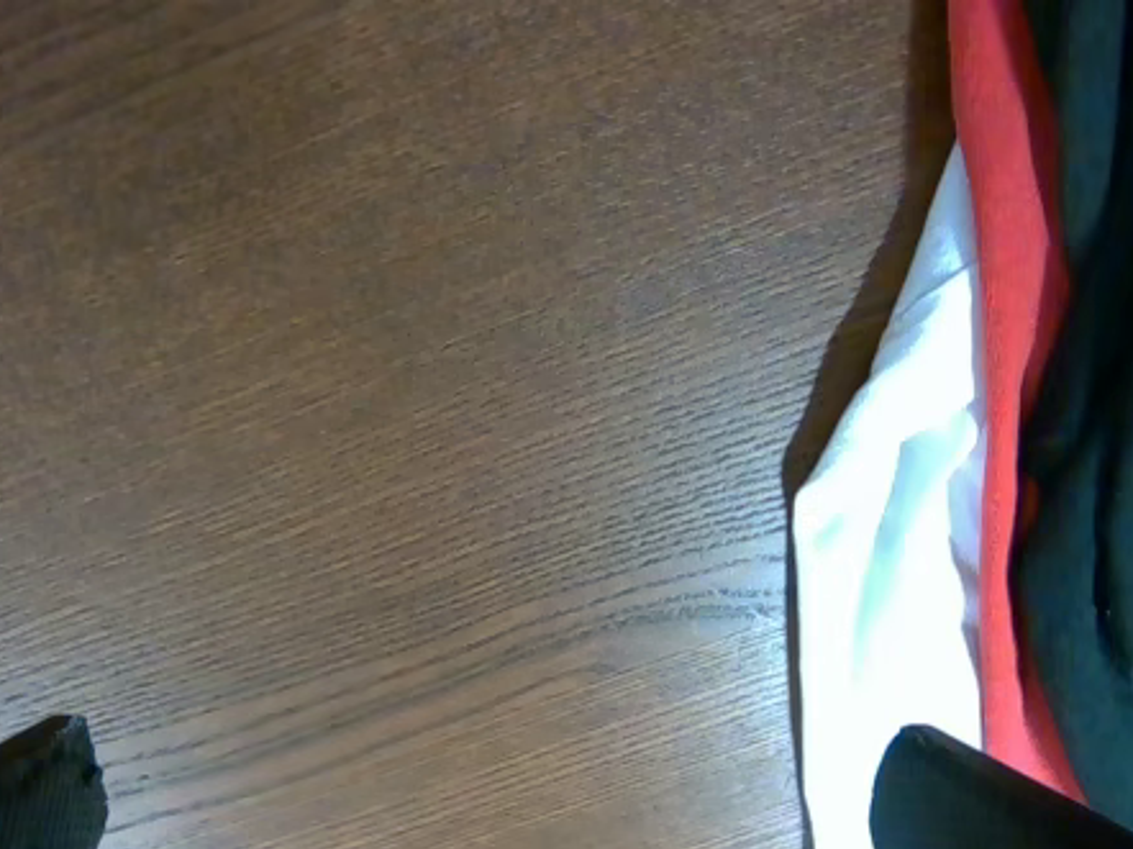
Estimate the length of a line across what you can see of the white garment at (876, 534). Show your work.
Actual size ≈ 4.6 cm
Edge pixels: (793, 533), (977, 536)
Size in the image = √((977 − 793)² + (536 − 533)²) = 184 px
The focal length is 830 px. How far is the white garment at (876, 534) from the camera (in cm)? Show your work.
Distance = focal length × actual size ÷ size in the image = 830 × 4.6 ÷ 184 = 20.7 cm
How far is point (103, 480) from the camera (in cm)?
20.8
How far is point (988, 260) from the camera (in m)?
0.183
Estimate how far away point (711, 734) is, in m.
0.238
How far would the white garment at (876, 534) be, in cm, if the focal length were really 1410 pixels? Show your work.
Distance = focal length × actual size ÷ size in the image = 1410 × 4.6 ÷ 184 = 35.2 cm
